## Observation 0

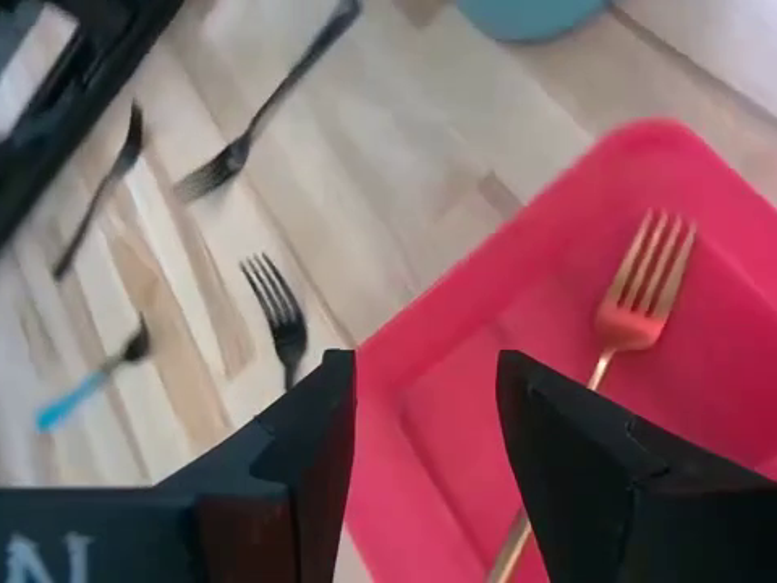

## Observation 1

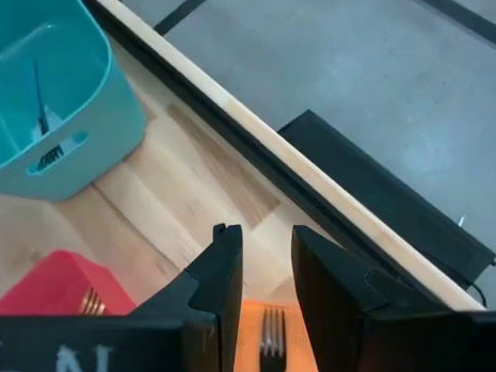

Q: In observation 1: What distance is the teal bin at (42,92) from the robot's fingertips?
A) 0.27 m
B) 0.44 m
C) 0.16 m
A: B
